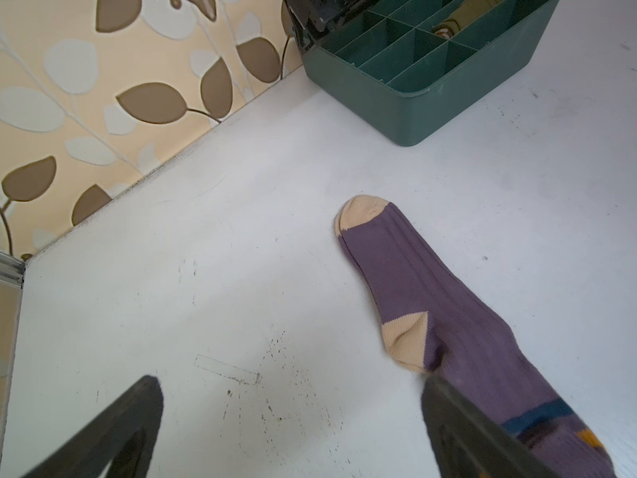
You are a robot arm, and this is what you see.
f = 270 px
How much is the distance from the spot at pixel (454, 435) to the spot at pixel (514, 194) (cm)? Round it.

31

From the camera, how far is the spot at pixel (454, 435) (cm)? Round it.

8

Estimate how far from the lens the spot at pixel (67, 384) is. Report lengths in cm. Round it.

33

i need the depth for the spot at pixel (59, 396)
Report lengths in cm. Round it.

32

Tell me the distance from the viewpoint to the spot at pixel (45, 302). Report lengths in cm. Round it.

41

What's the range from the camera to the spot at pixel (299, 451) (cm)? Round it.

24

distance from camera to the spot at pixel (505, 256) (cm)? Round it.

29

